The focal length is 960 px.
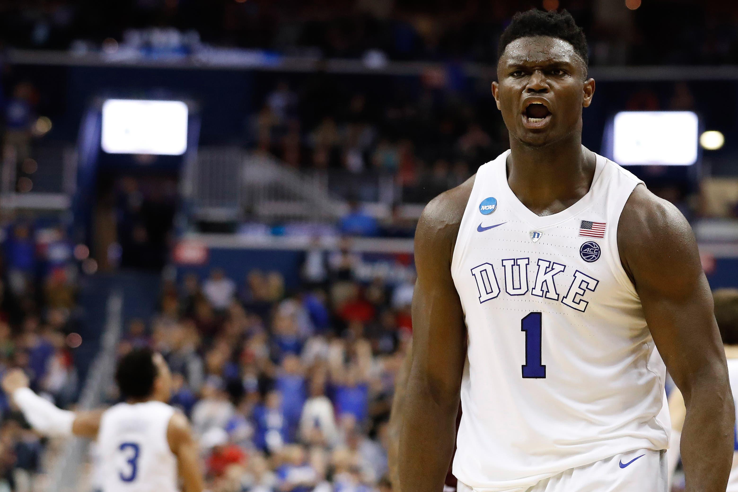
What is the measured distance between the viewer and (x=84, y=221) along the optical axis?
2056 centimetres

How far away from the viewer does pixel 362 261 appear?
17.1 m

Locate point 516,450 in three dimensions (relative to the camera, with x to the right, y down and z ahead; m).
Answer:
(0.45, 0.62, 2.89)

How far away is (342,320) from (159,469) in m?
9.74

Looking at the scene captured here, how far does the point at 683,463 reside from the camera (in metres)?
2.70

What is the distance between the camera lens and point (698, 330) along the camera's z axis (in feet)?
8.87

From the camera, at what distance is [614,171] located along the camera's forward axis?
298 centimetres

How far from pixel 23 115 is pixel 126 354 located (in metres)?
16.0

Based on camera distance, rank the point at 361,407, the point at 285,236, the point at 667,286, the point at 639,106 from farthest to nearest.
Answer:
1. the point at 639,106
2. the point at 285,236
3. the point at 361,407
4. the point at 667,286

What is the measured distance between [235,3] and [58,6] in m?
4.35

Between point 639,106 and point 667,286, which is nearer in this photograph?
point 667,286

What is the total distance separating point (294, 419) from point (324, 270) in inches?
184

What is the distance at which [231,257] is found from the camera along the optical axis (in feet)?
56.5

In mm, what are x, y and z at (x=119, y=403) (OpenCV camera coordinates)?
(-1513, 957, 5809)

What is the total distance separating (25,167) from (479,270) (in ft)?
57.8

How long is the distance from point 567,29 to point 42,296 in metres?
14.2

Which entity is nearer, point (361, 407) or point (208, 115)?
point (361, 407)

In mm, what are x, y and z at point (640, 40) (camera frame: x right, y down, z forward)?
(6555, -4958, 23109)

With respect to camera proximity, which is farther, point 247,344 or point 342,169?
point 342,169

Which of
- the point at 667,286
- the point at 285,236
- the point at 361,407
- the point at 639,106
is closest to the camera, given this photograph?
the point at 667,286

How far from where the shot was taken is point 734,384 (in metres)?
4.06

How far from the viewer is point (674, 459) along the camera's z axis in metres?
4.08

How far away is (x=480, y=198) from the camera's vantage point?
3.05 metres
